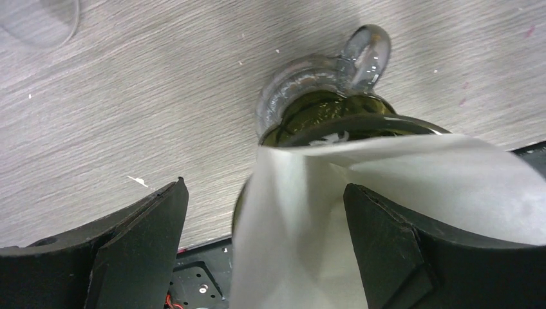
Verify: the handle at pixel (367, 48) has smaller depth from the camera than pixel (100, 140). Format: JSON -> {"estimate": true}
